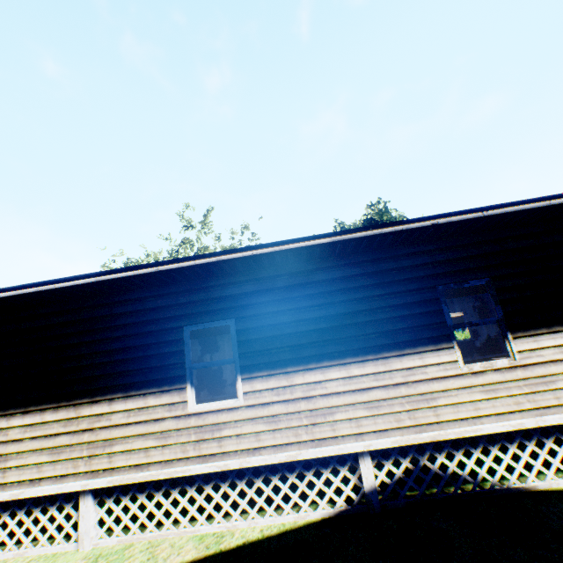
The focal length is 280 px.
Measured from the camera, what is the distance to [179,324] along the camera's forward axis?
18.5 ft

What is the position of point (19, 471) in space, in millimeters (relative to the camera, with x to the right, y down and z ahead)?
(-4855, 3533, 5223)

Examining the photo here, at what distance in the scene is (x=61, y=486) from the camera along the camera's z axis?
5004mm

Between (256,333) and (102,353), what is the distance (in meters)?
3.12

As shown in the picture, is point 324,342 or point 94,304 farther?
point 94,304

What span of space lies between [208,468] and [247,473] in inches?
27.7

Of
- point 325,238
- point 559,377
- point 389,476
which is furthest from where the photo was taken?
point 389,476

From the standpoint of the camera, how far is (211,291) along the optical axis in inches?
227

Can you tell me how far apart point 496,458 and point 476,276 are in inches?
152

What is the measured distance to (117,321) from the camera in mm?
5758

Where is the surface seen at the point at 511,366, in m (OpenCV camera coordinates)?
(4.09, 1.51, 5.00)

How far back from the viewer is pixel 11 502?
5.20 metres

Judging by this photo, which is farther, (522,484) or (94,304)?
(94,304)

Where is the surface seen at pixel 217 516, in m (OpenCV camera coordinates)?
(-1.11, 4.08, 4.88)

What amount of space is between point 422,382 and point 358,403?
1214 millimetres

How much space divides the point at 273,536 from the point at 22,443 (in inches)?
195

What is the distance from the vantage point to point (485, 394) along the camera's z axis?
4.93 m

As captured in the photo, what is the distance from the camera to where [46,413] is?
543 centimetres

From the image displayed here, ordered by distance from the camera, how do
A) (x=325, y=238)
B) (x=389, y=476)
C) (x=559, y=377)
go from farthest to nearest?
(x=389, y=476)
(x=559, y=377)
(x=325, y=238)

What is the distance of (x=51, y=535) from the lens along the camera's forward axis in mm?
5520

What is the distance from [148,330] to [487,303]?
16.4 metres

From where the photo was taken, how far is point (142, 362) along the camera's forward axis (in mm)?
5520
